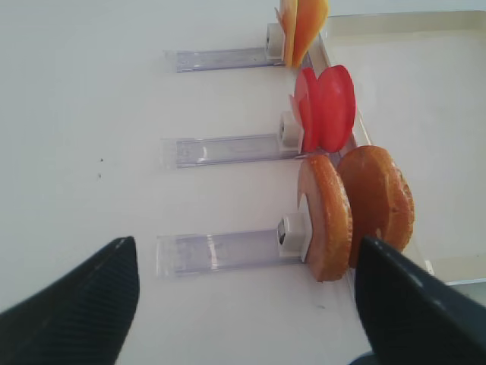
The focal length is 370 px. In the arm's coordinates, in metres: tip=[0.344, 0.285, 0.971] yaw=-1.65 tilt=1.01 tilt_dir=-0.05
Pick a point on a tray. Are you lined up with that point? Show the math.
Tray: at (414, 64)
Spot straight below the gripper: (254, 360)
Offset right in the picture ~ 0.212 m
Offset up in the picture ~ 0.337 m
Picture right, in the arm's axes = (cos(yaw), sin(yaw)) = (cos(-1.65), sin(-1.65)) = (-0.079, -0.997)
Picture up, in the arm's axes = (-sin(yaw), cos(yaw)) = (0.997, -0.079)
Move = offset right * picture right + offset up * picture up = 0.212 * (-0.079, -0.997) + 0.337 * (0.997, -0.079) = (0.319, -0.238) m
New position = tip + move = (0.344, 0.285) + (0.319, -0.238) = (0.663, 0.047) m
Length of the move = sqrt(0.319**2 + (-0.238)**2) = 0.398 m
Lined up (within 0.02 m)? 0.398 >= 0.02, so no
